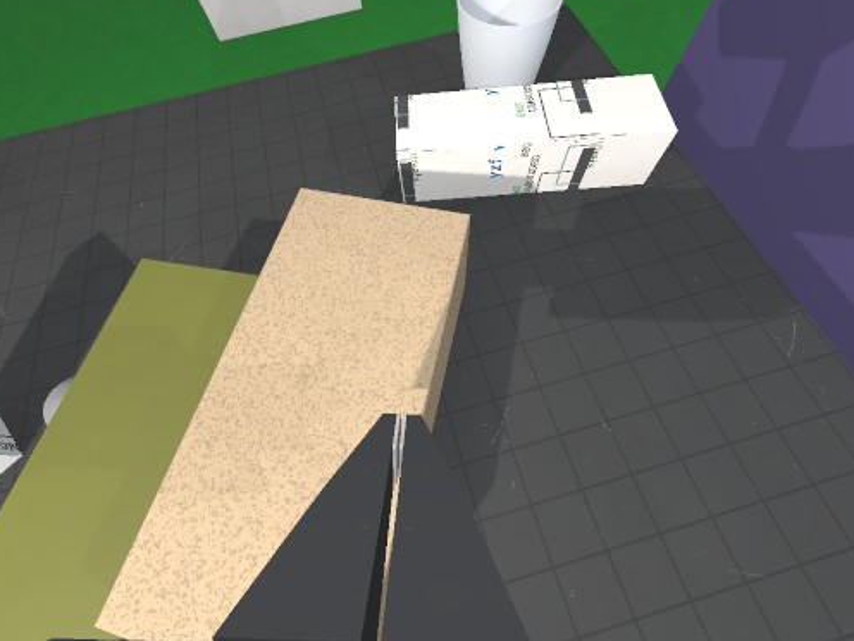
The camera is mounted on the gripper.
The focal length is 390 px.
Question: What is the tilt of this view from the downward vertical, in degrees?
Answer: 22°

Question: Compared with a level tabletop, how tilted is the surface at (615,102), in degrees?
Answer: 0°

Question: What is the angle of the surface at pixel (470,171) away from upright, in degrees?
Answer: 0°

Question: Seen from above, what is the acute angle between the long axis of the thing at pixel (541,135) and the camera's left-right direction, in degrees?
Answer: 3°

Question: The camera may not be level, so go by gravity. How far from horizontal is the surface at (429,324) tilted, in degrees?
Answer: 0°

